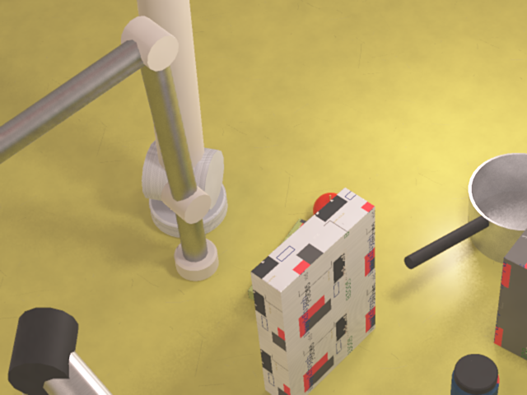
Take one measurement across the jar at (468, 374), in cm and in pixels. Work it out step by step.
Physical size ≈ 6.4 cm
Endpoints: (452, 374), (497, 374)
Size in the image = 497 − 452 = 45 px
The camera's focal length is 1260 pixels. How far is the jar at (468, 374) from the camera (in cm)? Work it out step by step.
Depth = focal length × physical size / size in the image = 1260 × 6.4 / 45 = 179.2 cm
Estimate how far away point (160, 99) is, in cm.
180.1
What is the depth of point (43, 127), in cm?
170.5
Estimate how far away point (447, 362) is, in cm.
196.9
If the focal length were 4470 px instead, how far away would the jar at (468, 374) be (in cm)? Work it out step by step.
Depth = focal length × physical size / size in the image = 4470 × 6.4 / 45 = 635.7 cm
